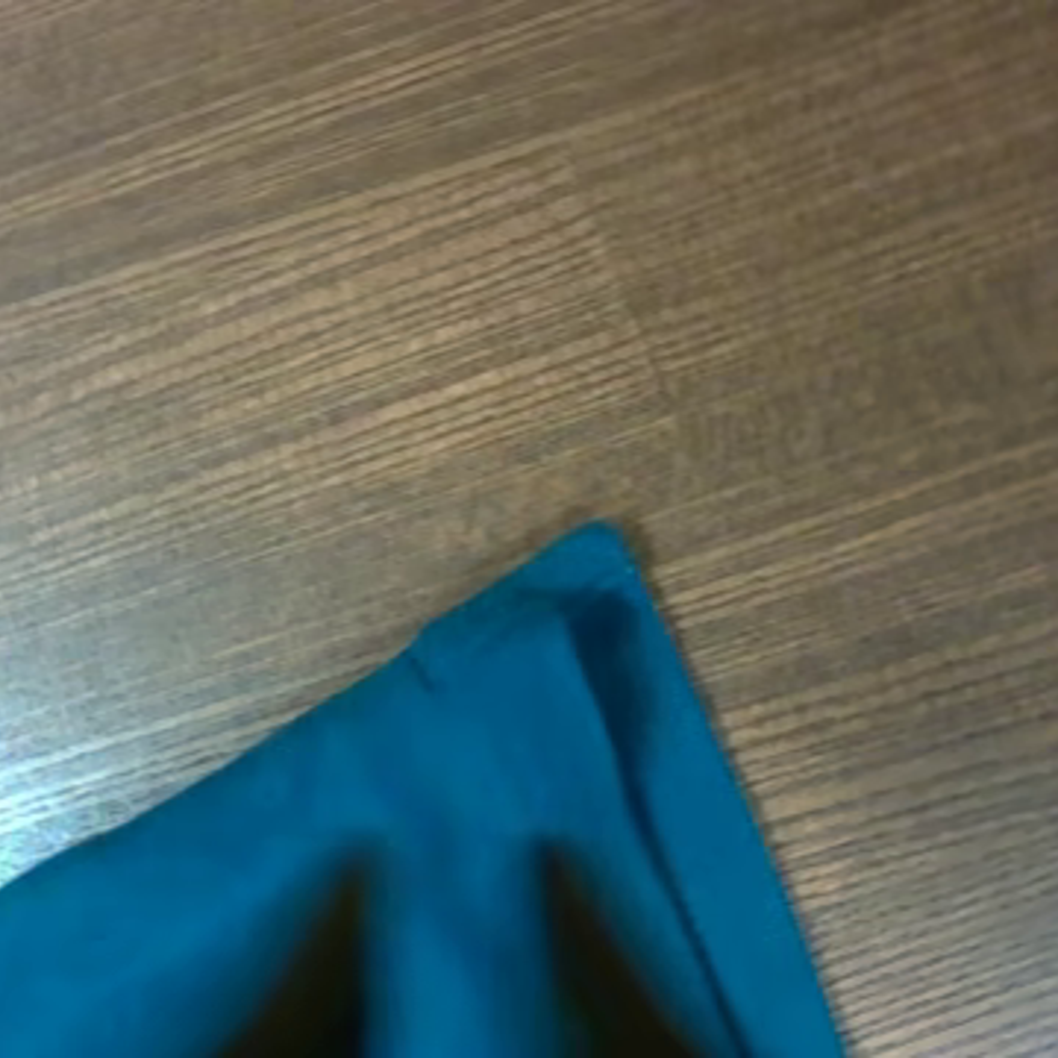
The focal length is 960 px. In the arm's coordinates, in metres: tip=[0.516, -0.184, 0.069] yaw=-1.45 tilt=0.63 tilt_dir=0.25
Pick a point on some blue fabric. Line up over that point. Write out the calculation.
Blue fabric: pixel (518, 739)
Going straight down, the gripper lands at: (515, 805)
Gap right in the picture ≈ 0.000 m
Gap up in the picture ≈ 0.011 m
Picture right, in the arm's axes = (cos(yaw), sin(yaw)) = (cos(-1.45), sin(-1.45)) = (0.121, -0.993)
Picture up, in the arm's axes = (-sin(yaw), cos(yaw)) = (0.993, 0.121)
Move = gap right × picture right + gap up × picture up = 0.000 × (0.121, -0.993) + 0.011 × (0.993, 0.121) = (0.011, 0.001) m
Goal = tip + move = (0.516, -0.184) + (0.011, 0.001) = (0.527, -0.183) m
Length of the move = √(0.011² + 0.001²) = 0.011 m
Already lined up (within 0.02 m)? 0.011 < 0.02, so yes
